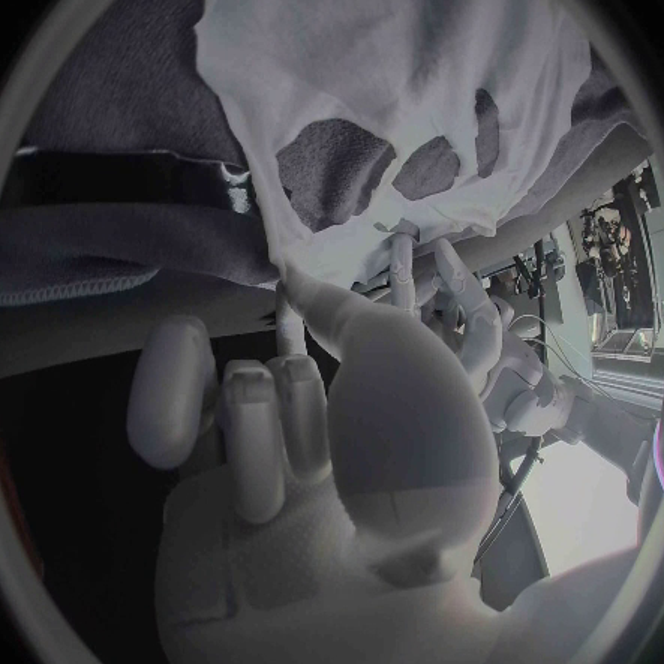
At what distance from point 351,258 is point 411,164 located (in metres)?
0.081

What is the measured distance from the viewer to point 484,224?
14.3 cm

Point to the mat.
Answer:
[96, 74]

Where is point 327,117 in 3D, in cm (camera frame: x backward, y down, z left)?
(-4.8, -5.1, 0.1)

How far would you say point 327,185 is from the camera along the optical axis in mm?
75

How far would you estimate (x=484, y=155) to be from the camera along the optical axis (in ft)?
0.235

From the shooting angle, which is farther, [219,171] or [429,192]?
[429,192]

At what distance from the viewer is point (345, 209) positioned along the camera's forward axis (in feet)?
0.299

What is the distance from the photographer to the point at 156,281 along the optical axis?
0.087 meters

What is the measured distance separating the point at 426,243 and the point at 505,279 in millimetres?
1313

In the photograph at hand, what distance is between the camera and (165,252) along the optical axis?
6.0cm

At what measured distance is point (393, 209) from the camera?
110 millimetres

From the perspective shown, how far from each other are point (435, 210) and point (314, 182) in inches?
3.82

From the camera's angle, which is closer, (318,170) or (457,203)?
(318,170)

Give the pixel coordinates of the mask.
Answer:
[396,74]

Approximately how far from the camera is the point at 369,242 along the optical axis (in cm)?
14.1

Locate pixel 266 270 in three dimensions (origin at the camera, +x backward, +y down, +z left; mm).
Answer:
(-123, -31, 42)

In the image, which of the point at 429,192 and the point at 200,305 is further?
the point at 200,305

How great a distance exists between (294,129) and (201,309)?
0.151 m
